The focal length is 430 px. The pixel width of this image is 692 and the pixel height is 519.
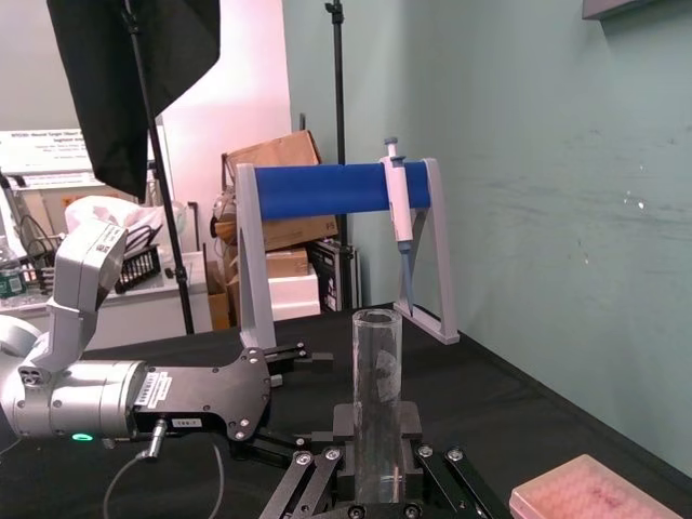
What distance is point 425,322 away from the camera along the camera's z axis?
2.345ft

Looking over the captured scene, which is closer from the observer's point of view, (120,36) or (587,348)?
(587,348)

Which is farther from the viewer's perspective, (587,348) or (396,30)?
(396,30)

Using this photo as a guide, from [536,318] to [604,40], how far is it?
0.537 m

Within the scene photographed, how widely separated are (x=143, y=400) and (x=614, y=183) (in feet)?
2.481

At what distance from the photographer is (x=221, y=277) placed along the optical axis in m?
2.333

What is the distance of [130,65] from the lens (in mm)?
1021

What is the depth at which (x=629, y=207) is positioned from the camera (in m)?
0.691

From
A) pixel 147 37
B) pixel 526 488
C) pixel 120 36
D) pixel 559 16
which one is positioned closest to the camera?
pixel 526 488

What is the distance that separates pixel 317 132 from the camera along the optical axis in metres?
2.201

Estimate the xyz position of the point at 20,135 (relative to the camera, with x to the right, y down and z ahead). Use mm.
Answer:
(-1798, -712, 2297)

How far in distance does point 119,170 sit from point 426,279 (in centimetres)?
89.4

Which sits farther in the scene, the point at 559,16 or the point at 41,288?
the point at 41,288

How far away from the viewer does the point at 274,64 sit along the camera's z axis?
2550 millimetres

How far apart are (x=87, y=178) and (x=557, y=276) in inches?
100.64

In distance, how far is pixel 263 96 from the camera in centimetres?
257.2

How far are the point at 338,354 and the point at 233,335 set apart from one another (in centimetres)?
18.9

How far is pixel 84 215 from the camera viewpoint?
1.256 m

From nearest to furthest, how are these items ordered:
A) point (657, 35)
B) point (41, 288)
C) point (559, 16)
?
1. point (657, 35)
2. point (559, 16)
3. point (41, 288)

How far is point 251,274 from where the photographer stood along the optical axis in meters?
0.530

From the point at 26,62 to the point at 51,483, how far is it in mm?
2671

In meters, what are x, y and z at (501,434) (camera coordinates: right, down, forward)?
(0.159, 0.177, 0.446)

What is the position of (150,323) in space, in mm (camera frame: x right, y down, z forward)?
(-550, 159, 1169)
